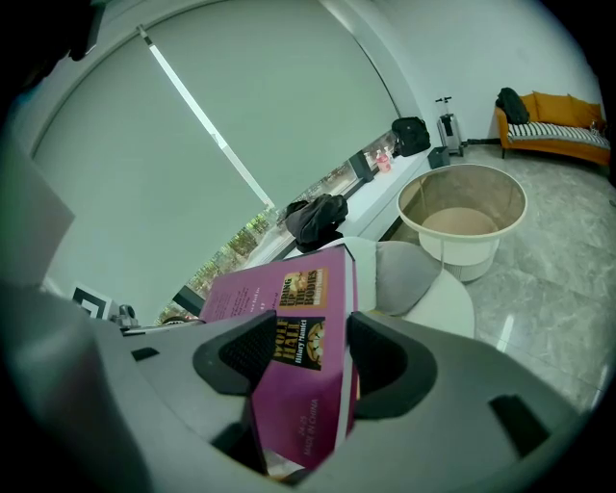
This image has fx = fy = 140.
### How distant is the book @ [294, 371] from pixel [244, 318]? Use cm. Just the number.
5.0

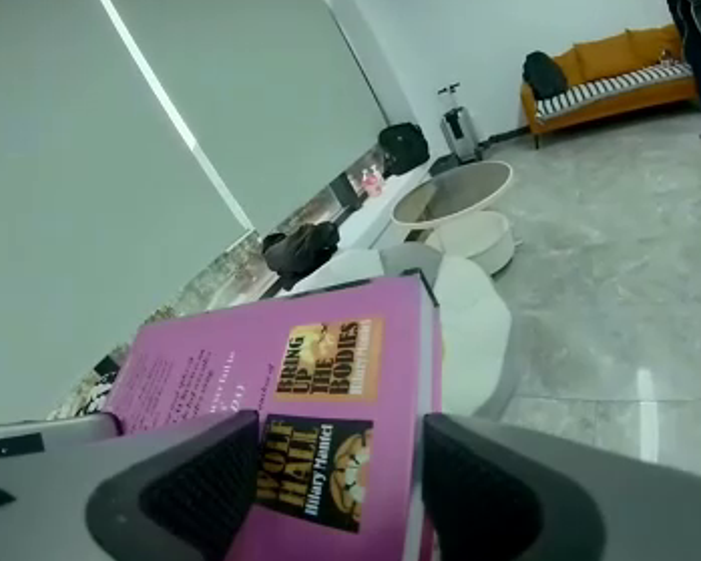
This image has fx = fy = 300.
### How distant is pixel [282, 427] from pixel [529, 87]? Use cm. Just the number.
312.2

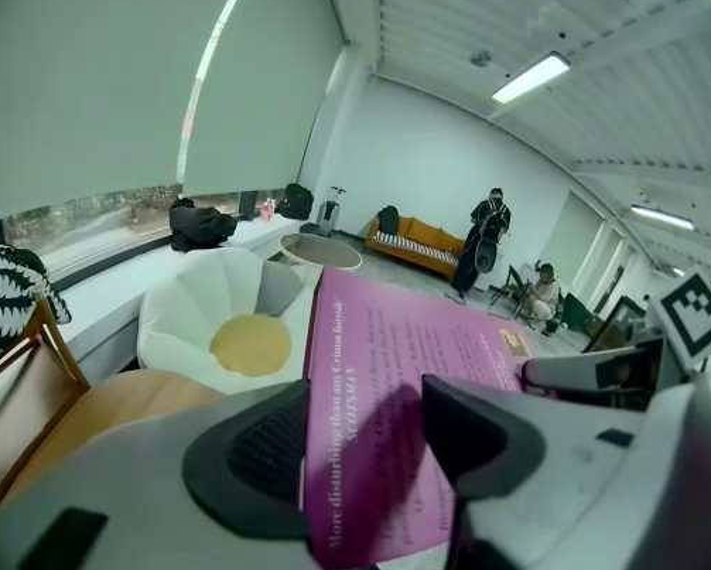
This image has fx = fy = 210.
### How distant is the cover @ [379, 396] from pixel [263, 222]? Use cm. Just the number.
199.8

